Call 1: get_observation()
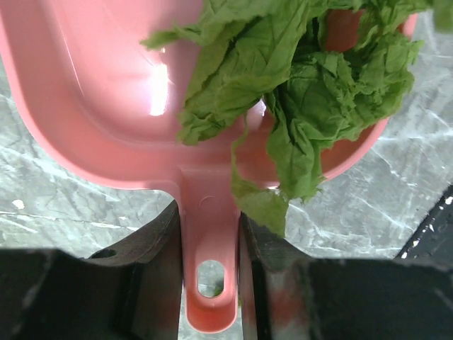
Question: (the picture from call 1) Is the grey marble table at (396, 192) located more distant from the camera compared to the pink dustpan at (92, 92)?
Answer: Yes

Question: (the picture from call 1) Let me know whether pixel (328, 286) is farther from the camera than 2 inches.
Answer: No

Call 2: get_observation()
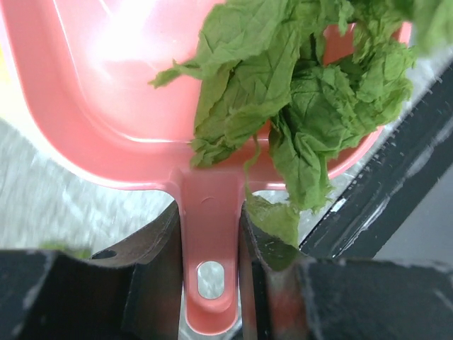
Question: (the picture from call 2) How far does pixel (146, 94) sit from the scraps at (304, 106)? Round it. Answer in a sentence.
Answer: A string stretched from the scraps at (304, 106) to pixel (146, 94) would measure 3 inches.

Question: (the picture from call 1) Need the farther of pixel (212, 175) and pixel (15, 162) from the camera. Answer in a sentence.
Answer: Measured from the camera, the farther of pixel (212, 175) and pixel (15, 162) is pixel (15, 162).

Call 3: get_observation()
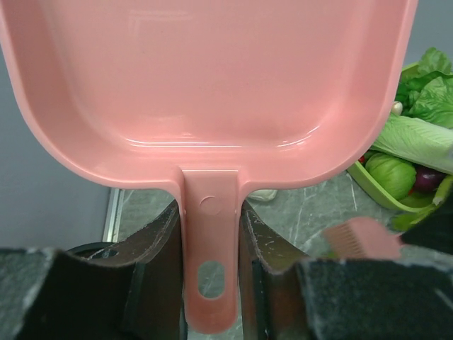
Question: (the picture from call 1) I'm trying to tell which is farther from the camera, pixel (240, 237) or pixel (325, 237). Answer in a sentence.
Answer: Of pixel (240, 237) and pixel (325, 237), the one with the larger depth is pixel (325, 237).

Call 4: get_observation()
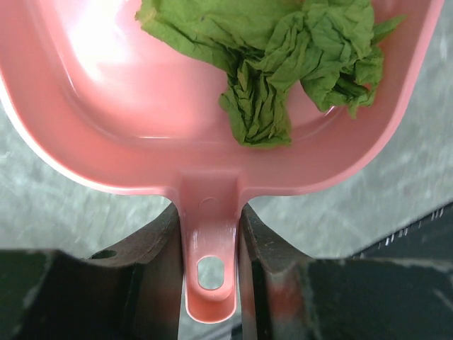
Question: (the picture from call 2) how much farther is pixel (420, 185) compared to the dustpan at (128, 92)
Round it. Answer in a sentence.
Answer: The offset in depth of pixel (420, 185) relative to the dustpan at (128, 92) is 12 inches.

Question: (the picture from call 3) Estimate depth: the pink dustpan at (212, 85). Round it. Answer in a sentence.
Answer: Seen from the camera, the pink dustpan at (212, 85) lies at a depth of 5 inches.

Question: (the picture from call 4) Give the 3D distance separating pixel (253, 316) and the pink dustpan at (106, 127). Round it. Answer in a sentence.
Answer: Going straight from pixel (253, 316) to the pink dustpan at (106, 127) covers 4 inches.

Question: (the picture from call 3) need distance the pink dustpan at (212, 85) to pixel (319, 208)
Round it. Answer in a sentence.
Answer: A straight line from the pink dustpan at (212, 85) to pixel (319, 208) would be 21 inches long.

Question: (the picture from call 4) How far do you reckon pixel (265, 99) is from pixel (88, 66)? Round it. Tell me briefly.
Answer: distance from pixel (265, 99) to pixel (88, 66) is roughly 3 inches

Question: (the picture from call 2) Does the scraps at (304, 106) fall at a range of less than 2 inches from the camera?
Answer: No

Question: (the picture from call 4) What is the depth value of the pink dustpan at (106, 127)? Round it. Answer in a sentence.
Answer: The range from the camera to the pink dustpan at (106, 127) is 5 inches.

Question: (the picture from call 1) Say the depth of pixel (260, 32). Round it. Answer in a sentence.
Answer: Seen from the camera, pixel (260, 32) lies at a depth of 4 inches.

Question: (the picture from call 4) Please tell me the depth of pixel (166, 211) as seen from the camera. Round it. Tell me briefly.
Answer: The camera sees pixel (166, 211) at a depth of 5 inches.

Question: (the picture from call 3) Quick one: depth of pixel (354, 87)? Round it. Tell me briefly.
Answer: Pixel (354, 87) sits 5 inches from the camera.

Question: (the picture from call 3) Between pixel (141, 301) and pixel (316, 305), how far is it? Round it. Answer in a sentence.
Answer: Taking depth into account, pixel (316, 305) and pixel (141, 301) are 2 inches apart.

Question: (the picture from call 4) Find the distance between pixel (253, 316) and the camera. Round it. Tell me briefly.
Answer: Pixel (253, 316) is at a depth of 3 inches.

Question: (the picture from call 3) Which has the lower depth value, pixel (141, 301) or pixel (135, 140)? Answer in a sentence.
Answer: Of pixel (141, 301) and pixel (135, 140), the shallower in depth is pixel (141, 301).

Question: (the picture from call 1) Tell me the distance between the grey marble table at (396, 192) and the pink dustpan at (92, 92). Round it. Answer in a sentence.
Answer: The direct distance between the grey marble table at (396, 192) and the pink dustpan at (92, 92) works out to 7 inches.

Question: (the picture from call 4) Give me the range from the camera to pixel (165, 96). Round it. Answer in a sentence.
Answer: Relative to the camera, pixel (165, 96) sits at a depth of 5 inches.

